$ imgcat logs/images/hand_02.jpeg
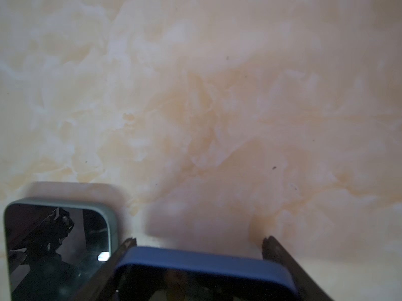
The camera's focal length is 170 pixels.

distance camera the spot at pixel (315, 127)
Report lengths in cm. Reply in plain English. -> From where the picture was taken, the spot at pixel (315, 127) is about 9.4 cm away.
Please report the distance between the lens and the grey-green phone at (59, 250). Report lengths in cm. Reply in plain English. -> Looking through the camera, the grey-green phone at (59, 250) is about 10.1 cm away.
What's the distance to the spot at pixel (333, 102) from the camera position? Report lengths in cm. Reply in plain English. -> From the lens, the spot at pixel (333, 102) is about 9.2 cm away.
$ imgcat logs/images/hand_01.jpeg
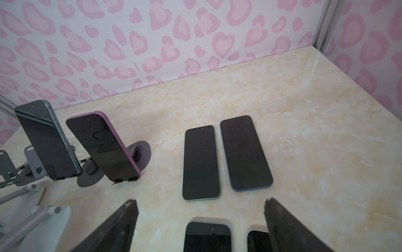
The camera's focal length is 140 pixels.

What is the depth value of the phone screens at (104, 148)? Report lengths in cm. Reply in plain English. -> The picture puts the phone screens at (104, 148) at a depth of 25.2 cm.
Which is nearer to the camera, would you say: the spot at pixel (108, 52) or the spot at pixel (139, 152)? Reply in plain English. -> Comparing the spot at pixel (108, 52) with the spot at pixel (139, 152), the nearer to the camera is the spot at pixel (139, 152).
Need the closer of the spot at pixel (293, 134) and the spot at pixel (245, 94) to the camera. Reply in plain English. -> Depth-wise, of the spot at pixel (293, 134) and the spot at pixel (245, 94), the nearer is the spot at pixel (293, 134).
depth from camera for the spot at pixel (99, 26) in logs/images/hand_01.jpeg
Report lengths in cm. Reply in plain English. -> The estimated depth of the spot at pixel (99, 26) in logs/images/hand_01.jpeg from the camera is 40.8 cm.
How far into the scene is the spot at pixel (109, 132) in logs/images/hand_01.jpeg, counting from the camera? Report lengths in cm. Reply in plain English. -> The z-distance from the camera to the spot at pixel (109, 132) in logs/images/hand_01.jpeg is 23.3 cm.
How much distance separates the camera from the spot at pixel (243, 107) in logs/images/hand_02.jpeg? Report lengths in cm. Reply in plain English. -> The depth of the spot at pixel (243, 107) in logs/images/hand_02.jpeg is 9.6 cm.
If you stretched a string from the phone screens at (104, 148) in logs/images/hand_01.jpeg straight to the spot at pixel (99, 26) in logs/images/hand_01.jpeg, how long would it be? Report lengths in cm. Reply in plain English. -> Measured in 3D, the distance from the phone screens at (104, 148) in logs/images/hand_01.jpeg to the spot at pixel (99, 26) in logs/images/hand_01.jpeg is 36.8 cm.
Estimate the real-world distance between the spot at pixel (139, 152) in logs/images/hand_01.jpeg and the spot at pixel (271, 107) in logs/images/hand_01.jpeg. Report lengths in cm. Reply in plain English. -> Going straight from the spot at pixel (139, 152) in logs/images/hand_01.jpeg to the spot at pixel (271, 107) in logs/images/hand_01.jpeg covers 32.8 cm.
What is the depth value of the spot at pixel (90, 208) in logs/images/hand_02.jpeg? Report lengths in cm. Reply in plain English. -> The range from the camera to the spot at pixel (90, 208) in logs/images/hand_02.jpeg is 9.6 cm.
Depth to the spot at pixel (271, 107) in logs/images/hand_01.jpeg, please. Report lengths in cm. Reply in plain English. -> The distance from the camera to the spot at pixel (271, 107) in logs/images/hand_01.jpeg is 33.2 cm.
